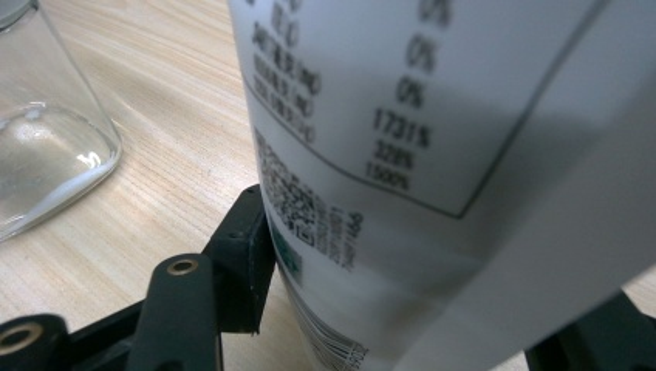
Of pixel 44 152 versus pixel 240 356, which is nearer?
pixel 240 356

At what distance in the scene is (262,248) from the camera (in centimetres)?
8.8

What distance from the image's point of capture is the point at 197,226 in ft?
0.430

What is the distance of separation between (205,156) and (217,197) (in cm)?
2.5

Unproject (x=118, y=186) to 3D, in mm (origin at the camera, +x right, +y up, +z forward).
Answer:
(-88, 0, 141)

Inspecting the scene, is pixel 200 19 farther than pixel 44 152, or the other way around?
pixel 200 19

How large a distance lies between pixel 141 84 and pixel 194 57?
35 mm

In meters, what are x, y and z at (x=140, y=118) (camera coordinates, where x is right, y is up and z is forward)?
(-0.094, 0.034, 0.168)

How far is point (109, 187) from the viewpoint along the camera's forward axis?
0.461 feet

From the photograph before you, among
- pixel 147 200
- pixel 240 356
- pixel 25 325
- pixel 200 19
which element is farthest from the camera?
pixel 200 19

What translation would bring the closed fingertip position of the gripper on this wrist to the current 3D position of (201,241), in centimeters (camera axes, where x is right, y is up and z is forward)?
(-5.6, -1.5, 1.5)

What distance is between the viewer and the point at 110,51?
0.203m

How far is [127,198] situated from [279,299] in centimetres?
7.7

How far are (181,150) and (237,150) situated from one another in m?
0.026

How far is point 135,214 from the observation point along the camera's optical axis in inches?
5.25

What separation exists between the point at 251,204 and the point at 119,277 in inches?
2.40

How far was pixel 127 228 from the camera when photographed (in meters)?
0.129

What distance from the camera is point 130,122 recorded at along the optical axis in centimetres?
16.5

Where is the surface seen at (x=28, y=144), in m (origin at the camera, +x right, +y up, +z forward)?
(-0.135, 0.018, 0.151)

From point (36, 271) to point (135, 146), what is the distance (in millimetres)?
63

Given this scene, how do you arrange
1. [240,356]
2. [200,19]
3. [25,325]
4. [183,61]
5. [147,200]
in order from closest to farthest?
[25,325], [240,356], [147,200], [183,61], [200,19]

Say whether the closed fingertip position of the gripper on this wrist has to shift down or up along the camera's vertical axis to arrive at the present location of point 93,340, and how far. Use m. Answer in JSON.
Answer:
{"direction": "down", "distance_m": 0.025}

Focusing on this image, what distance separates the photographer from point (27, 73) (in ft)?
0.610

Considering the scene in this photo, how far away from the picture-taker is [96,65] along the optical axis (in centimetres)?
19.4

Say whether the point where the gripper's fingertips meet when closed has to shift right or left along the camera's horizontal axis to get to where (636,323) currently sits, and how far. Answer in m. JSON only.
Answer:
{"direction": "right", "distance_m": 0.045}

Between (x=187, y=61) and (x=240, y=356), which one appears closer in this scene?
(x=240, y=356)

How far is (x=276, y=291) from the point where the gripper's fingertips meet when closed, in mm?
39
